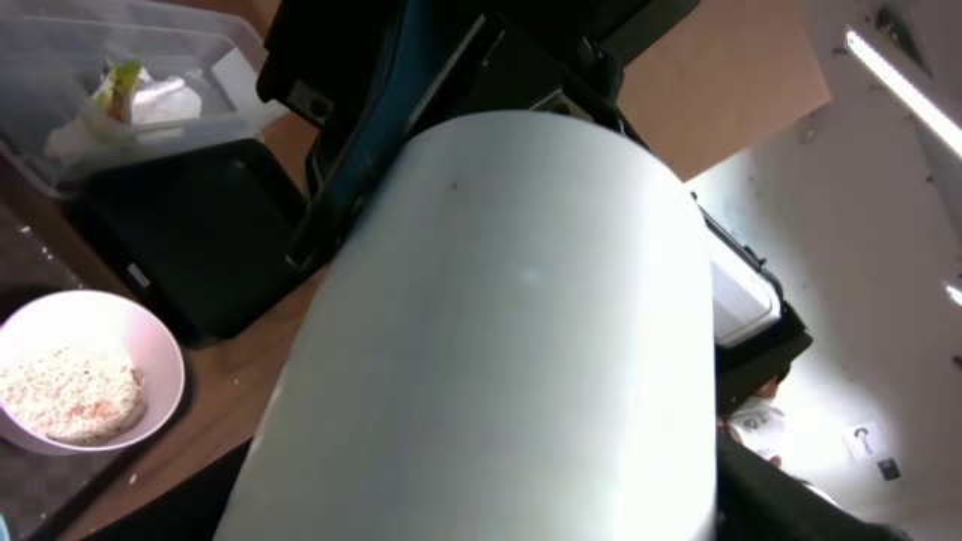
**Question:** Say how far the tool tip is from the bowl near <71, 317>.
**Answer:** 399 millimetres

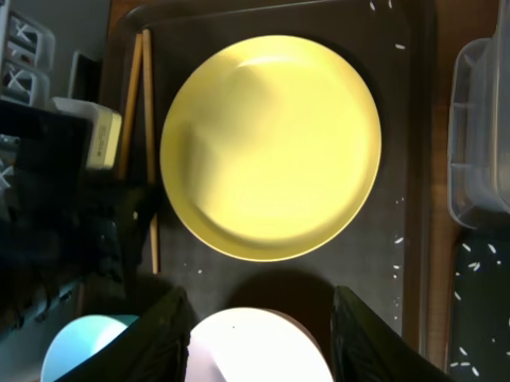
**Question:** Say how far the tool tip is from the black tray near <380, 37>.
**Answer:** 261 millimetres

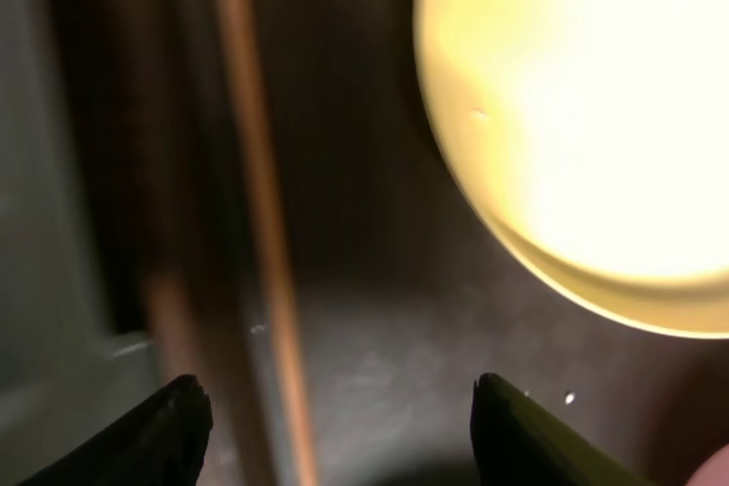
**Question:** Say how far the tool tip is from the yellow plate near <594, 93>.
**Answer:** 135 millimetres

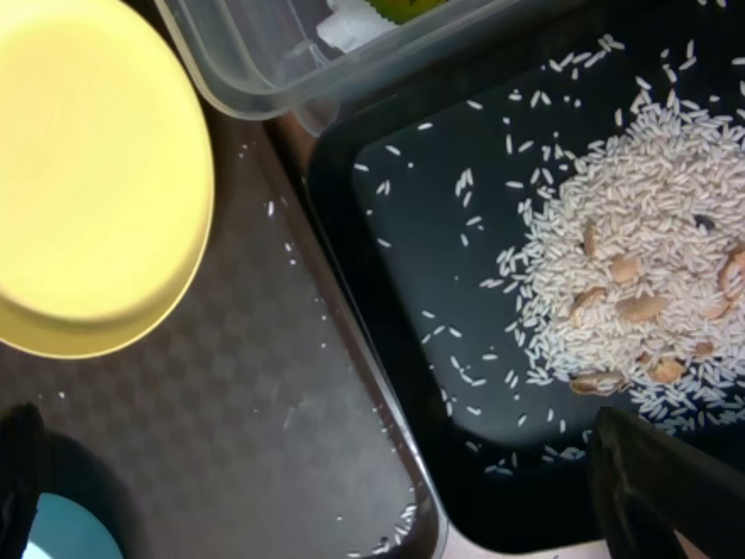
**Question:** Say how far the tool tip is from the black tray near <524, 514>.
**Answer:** 200 millimetres

